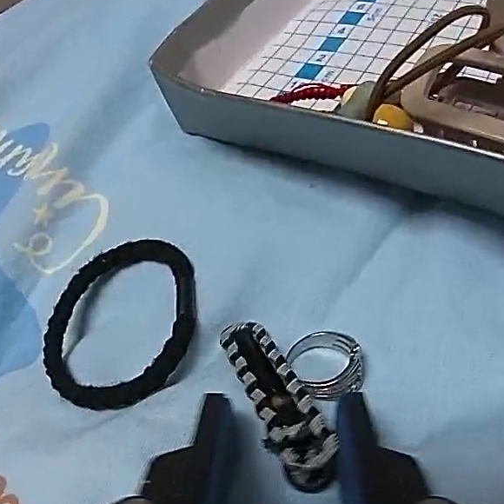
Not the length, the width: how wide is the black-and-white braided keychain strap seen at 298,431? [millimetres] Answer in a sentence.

I'd estimate 12 mm.

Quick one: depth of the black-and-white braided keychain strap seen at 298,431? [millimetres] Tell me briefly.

107 mm, roughly.

